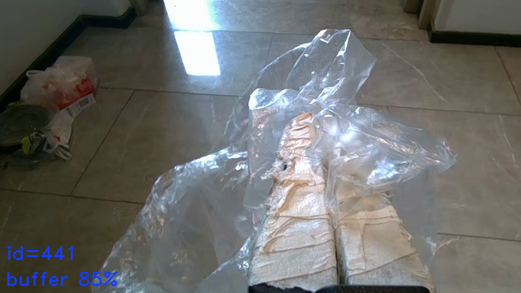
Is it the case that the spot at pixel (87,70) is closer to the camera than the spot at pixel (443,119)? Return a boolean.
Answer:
false
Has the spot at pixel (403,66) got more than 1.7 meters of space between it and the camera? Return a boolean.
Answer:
false
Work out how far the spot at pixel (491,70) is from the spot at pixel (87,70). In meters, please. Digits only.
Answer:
1.324
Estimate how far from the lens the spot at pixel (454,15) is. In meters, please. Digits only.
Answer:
1.118
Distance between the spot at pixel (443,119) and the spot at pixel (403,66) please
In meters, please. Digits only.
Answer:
0.267
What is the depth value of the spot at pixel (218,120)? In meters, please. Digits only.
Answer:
1.028
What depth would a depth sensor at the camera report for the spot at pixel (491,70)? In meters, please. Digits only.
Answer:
1.069
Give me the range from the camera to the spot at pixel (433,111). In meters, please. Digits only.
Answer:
0.972
